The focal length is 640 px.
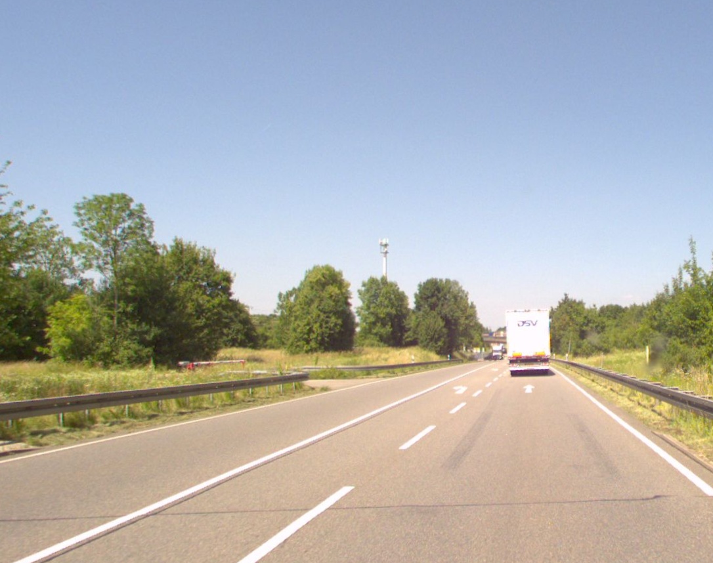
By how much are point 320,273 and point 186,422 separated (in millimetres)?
61939

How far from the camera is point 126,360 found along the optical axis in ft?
146

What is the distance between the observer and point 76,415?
575 inches

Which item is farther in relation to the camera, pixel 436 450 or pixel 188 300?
pixel 188 300

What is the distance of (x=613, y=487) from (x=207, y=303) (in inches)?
1847

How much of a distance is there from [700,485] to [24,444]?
1102 cm

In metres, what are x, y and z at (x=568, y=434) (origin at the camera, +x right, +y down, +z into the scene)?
(3.78, 2.69, 10.73)

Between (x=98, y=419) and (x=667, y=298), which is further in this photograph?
(x=667, y=298)

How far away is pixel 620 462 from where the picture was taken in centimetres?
769

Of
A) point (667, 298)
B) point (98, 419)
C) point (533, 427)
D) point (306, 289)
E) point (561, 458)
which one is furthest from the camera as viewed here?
point (306, 289)

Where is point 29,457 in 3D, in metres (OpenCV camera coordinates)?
(-4.80, 2.75, 11.25)

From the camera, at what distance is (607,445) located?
30.0ft

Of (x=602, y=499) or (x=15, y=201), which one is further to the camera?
(x=15, y=201)

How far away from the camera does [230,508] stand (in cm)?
677

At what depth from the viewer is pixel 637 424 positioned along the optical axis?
11514 mm

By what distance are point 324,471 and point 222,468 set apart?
62.8 inches

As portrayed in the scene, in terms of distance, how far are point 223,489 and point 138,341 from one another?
131 ft

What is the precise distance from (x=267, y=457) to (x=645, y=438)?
235 inches

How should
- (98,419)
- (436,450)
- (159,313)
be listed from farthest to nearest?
(159,313) → (98,419) → (436,450)

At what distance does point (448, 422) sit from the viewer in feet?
44.1

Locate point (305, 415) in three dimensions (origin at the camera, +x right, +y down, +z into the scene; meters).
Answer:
(-1.14, 3.34, 16.56)

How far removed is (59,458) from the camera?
11035 millimetres

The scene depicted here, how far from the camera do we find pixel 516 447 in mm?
9399
